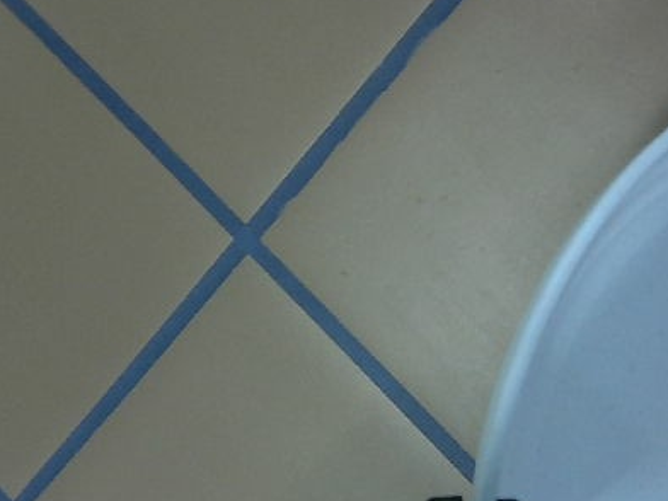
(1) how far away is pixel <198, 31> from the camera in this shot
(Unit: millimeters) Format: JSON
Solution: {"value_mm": 384}
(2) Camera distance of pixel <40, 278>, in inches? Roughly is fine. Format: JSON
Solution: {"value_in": 18}
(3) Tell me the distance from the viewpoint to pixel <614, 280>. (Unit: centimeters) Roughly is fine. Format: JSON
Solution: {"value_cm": 18}
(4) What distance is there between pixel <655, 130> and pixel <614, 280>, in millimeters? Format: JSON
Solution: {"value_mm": 157}
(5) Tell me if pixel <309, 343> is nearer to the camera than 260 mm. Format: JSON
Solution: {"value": false}
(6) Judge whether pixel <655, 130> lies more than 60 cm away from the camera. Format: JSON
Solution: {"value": false}
